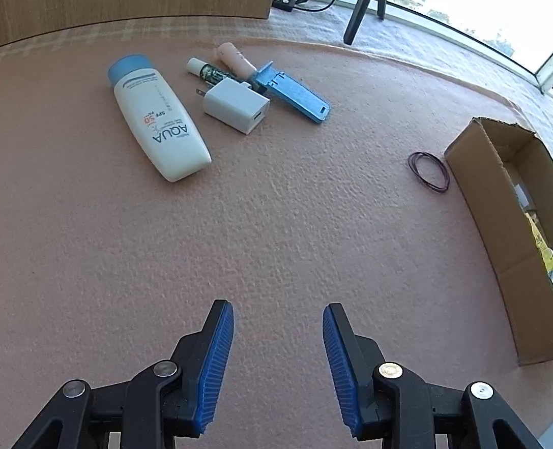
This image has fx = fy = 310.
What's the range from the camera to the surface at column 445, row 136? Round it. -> approximately 34 centimeters
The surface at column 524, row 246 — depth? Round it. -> approximately 22 centimeters
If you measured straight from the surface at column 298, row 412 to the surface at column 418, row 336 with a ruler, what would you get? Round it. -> approximately 11 centimeters
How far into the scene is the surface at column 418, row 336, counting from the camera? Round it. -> approximately 21 centimeters
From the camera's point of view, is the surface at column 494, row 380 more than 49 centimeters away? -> no
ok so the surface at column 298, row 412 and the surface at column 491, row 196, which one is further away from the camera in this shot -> the surface at column 491, row 196
